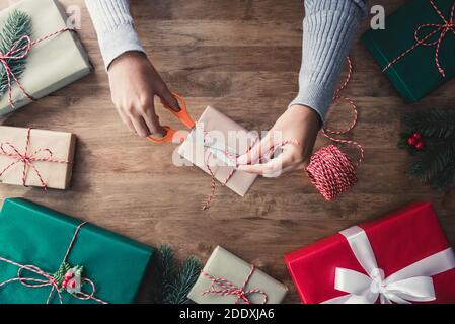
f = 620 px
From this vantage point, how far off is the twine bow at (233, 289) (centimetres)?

112.4

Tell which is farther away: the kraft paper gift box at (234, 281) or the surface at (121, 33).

kraft paper gift box at (234, 281)

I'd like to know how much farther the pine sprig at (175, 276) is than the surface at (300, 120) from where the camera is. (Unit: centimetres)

17.7

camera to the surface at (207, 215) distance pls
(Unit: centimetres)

116.5

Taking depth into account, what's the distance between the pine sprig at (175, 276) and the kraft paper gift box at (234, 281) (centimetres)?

10.9

